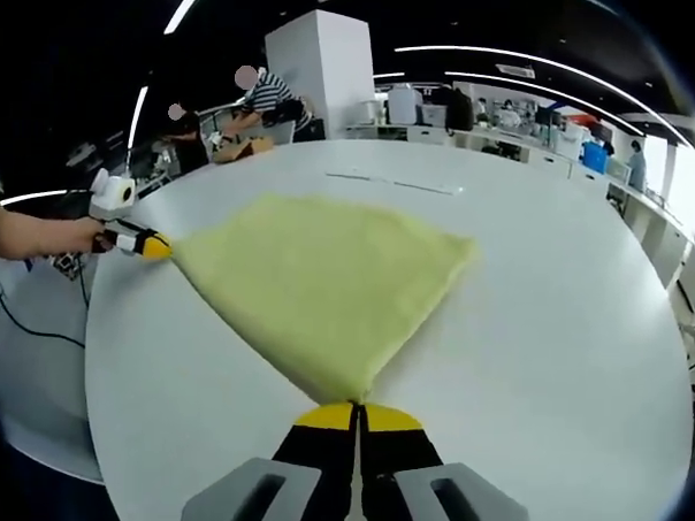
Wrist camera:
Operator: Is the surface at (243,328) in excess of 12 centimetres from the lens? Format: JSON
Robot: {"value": true}
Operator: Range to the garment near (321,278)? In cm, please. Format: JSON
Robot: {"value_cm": 19.1}
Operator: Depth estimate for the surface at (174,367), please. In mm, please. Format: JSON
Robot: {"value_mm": 143}
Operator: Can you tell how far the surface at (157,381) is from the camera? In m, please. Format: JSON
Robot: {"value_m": 0.132}
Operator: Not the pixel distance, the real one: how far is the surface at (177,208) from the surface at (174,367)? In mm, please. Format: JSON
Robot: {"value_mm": 584}
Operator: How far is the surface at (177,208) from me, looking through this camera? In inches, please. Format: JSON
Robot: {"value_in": 21.9}
